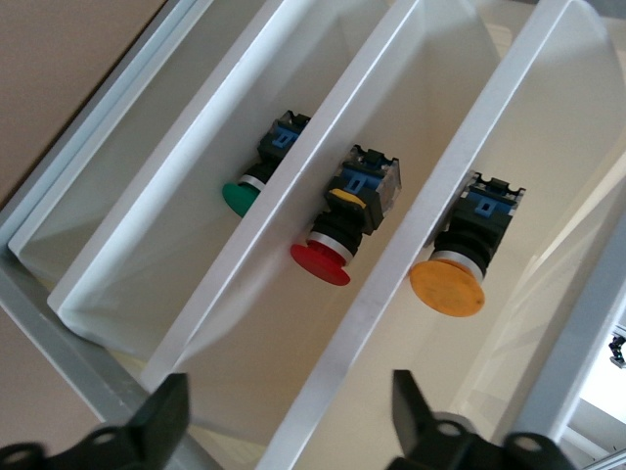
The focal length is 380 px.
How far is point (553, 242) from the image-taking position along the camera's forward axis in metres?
0.383

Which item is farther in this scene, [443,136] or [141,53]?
[443,136]

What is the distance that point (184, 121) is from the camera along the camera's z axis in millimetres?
203

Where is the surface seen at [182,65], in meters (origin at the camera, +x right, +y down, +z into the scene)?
(-0.088, -0.114, 0.247)

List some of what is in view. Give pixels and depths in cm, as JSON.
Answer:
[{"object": "orange-capped button", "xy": [448, 284], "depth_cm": 18.8}, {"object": "red button", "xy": [321, 264], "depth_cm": 21.0}, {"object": "green button", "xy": [238, 195], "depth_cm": 24.4}]

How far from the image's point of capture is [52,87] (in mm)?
225

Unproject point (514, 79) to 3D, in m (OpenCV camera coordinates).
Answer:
(0.083, -0.067, 0.157)

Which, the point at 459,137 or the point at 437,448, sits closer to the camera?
the point at 437,448

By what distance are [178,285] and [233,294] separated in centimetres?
7.3

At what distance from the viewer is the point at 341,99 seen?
18.8 cm

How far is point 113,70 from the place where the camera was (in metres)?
0.248

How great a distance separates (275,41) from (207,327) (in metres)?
0.166

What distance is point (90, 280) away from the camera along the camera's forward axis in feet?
0.632

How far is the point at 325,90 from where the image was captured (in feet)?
0.907

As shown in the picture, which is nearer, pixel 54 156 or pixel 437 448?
pixel 437 448

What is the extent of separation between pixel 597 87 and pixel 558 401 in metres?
0.191

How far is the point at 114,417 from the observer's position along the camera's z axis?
0.157 metres

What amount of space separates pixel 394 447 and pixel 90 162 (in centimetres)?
41.5
